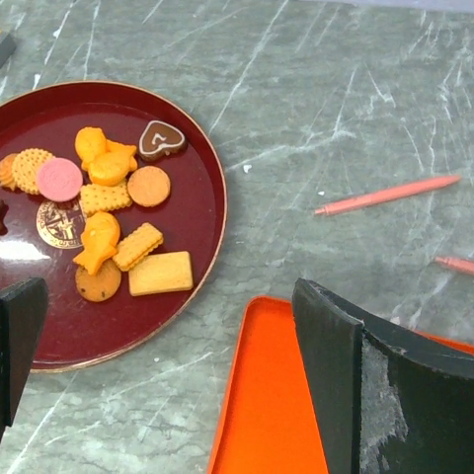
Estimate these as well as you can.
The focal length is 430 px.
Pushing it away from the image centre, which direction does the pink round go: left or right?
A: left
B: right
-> A: left
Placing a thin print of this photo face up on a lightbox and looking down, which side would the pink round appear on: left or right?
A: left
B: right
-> A: left
